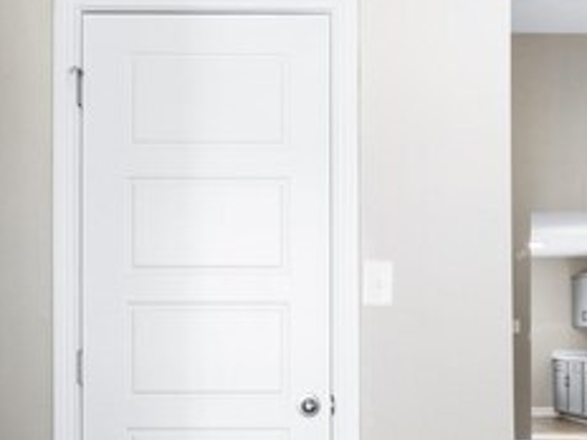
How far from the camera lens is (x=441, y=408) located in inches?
83.6

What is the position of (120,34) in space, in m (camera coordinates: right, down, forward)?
(-0.51, -0.52, 2.30)

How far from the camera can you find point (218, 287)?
2.19 meters

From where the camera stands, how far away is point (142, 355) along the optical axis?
2.16 m

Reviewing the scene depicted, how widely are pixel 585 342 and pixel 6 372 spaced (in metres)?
12.0

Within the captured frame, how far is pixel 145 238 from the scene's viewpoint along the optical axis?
220 cm

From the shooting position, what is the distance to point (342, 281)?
2.18m

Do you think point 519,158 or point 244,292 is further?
point 519,158

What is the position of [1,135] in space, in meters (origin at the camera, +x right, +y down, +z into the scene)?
(-0.84, -0.23, 2.22)

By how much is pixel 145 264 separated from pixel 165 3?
750mm

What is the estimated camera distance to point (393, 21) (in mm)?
2297

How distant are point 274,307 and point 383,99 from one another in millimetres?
673

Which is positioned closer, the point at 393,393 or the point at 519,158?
the point at 393,393

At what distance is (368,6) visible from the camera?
230cm

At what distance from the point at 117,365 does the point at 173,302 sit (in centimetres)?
25

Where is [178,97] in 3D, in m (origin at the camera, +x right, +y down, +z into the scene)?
(-0.34, -0.34, 2.27)

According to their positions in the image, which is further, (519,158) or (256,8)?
(519,158)

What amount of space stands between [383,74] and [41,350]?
1.26 meters

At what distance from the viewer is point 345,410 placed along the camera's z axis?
2114 mm

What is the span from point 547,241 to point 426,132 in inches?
348

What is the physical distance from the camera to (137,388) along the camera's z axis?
2.14m
